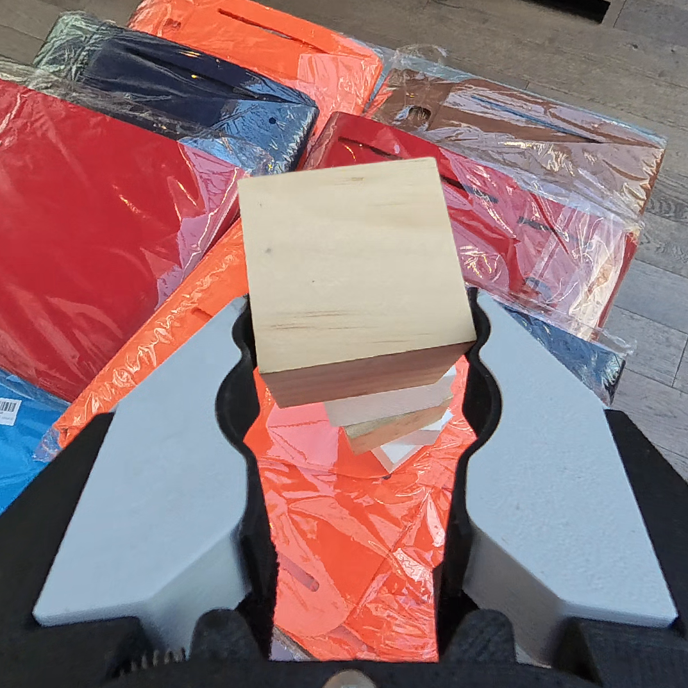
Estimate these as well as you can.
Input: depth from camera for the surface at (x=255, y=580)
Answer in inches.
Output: 3.1 in.
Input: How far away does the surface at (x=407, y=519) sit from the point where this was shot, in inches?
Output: 13.8 in.
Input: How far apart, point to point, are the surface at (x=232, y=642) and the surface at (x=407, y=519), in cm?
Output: 31.0 cm.
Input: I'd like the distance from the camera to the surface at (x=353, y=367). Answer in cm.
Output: 12.0 cm.
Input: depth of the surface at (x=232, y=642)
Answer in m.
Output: 0.058 m.
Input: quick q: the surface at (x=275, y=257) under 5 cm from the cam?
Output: No.
